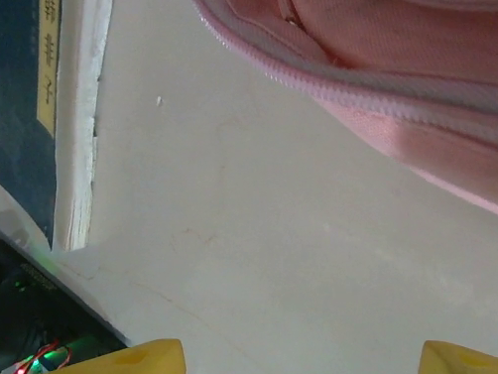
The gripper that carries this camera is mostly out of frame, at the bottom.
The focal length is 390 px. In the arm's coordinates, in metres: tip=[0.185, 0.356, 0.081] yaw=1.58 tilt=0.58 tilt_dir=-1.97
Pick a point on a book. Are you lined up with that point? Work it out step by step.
Book: pixel (44, 29)
Where the gripper would land: (391, 272)
Error right in the image ≈ -0.195 m
Error up in the image ≈ 0.105 m
Image right, in the arm's axes = (cos(yaw), sin(yaw)) = (cos(1.58), sin(1.58)) = (-0.009, 1.000)
Image up, in the arm's axes = (-sin(yaw), cos(yaw)) = (-1.000, -0.009)
Move = error right × image right + error up × image up = -0.195 × (-0.009, 1.000) + 0.105 × (-1.000, -0.009) = (-0.103, -0.196) m
New position = tip + move = (0.185, 0.356) + (-0.103, -0.196) = (0.082, 0.160) m
Distance to move = √((-0.103)² + (-0.196)²) = 0.221 m
Lined up (within 0.02 m)? 0.221 ≥ 0.02, so no
